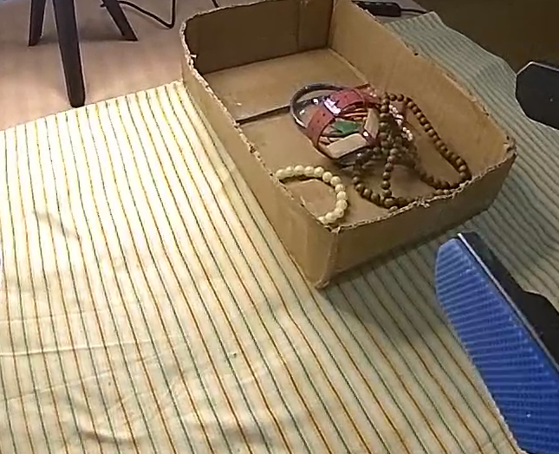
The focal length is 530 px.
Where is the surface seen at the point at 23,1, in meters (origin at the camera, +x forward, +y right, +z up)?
(0.569, -0.320, 0.271)

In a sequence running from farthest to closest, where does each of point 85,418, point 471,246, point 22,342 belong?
point 22,342, point 85,418, point 471,246

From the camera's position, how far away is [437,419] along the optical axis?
29.1cm

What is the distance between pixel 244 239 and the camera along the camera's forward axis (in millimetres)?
366

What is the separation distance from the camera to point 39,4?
18.57 inches

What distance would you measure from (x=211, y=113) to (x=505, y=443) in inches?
12.27

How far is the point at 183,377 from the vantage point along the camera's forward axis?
0.300 m

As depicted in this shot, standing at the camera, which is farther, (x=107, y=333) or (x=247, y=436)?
(x=107, y=333)

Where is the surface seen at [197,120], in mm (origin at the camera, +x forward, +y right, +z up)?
(441, -69, 89)

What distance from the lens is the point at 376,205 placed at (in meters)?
0.386

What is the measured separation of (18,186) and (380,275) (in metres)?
0.273

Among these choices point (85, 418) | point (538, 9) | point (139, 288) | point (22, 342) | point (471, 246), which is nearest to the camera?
point (471, 246)

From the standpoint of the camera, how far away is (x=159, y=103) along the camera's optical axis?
17.87 inches

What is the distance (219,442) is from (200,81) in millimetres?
249

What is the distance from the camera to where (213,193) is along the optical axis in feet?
1.282

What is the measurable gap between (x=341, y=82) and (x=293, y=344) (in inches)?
10.33

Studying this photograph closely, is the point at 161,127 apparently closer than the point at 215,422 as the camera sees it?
No

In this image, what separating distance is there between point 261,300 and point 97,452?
13.8 cm

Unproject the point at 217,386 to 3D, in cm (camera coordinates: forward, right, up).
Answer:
(29.8, -3.3, -9.3)

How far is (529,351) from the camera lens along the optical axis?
8.4cm

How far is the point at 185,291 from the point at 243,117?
0.170 metres

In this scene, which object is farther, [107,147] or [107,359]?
[107,147]

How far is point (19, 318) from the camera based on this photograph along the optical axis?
0.307 m
